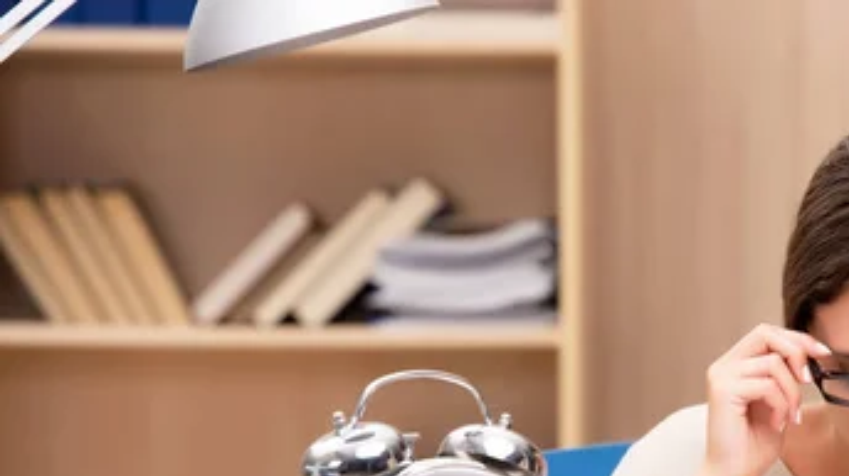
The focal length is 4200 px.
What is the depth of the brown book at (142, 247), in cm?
567.6
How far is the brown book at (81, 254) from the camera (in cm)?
563.7
